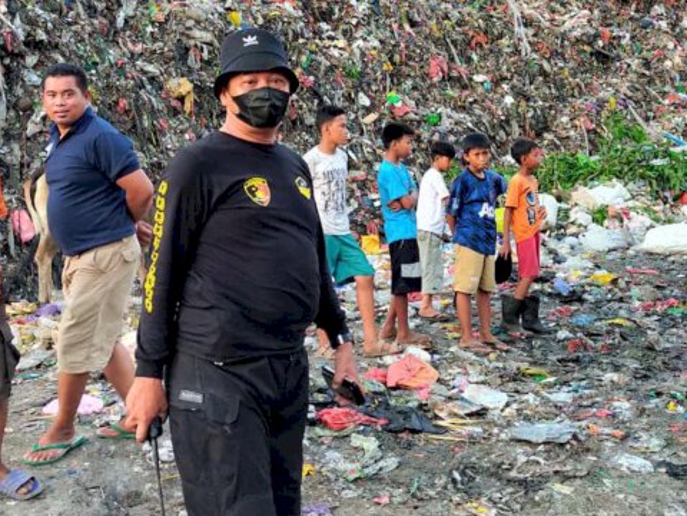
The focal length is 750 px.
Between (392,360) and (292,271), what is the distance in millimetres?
3096

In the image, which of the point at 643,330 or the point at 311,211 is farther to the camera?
the point at 643,330

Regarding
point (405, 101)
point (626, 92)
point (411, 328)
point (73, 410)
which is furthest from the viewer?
point (626, 92)

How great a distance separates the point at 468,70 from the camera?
1264cm

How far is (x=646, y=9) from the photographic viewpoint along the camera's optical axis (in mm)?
15160

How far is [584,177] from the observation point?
1120 cm

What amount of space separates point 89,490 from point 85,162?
154cm

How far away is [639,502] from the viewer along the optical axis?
3570 mm

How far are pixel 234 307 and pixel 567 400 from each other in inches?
127

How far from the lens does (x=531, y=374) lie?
5.24m

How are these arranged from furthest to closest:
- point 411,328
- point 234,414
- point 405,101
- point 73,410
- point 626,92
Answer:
point 626,92
point 405,101
point 411,328
point 73,410
point 234,414

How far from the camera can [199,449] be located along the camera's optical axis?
2.13 meters

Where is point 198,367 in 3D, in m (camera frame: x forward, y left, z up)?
(2.16, 0.42, -0.32)

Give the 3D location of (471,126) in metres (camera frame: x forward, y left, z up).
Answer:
(11.67, -1.99, 2.03)

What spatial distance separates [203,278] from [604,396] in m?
3.49

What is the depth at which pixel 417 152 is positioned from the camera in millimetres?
10717

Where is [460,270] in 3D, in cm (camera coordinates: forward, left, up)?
(554, -86, -9)

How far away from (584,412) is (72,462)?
9.73 feet

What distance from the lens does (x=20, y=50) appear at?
738cm

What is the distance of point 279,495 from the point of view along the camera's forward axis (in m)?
2.34

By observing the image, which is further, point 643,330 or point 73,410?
point 643,330

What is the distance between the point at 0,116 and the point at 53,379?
313cm

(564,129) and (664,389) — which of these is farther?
(564,129)
